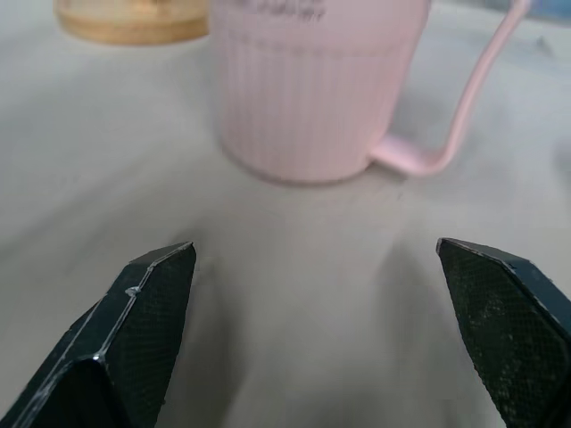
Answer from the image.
<question>If you measured straight from the surface at [259, 46] to the mug at [313, 93] with a ruler, what would you get? I need it in mm.</question>
<answer>about 22 mm</answer>
<question>Please compare the surface at [422, 188] and the mug at [313, 93] and say which is nearer to the camera.</question>
<answer>the mug at [313, 93]</answer>
<question>The surface at [422, 188] to the surface at [149, 20], how far? I need it in mm.</question>
<answer>about 199 mm</answer>
<question>Judge whether the surface at [250, 357] lies more than 120 mm away from the camera.</question>
<answer>nope</answer>
<question>How far into the scene is the surface at [259, 46], counting from the camera? I need it in mm.</question>
<answer>about 108 mm</answer>
<question>How much distance lies between the surface at [84, 222] and the surface at [339, 101], point to point? I need it in mm.</question>
<answer>about 96 mm</answer>
